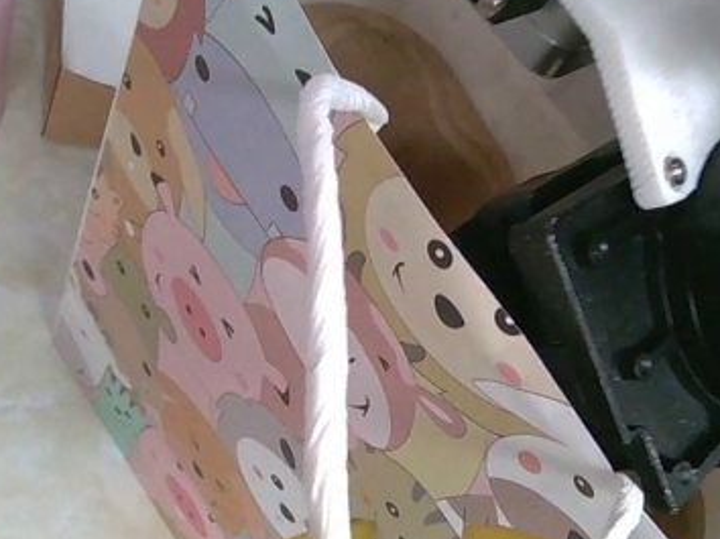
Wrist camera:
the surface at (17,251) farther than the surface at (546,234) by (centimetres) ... 25.3
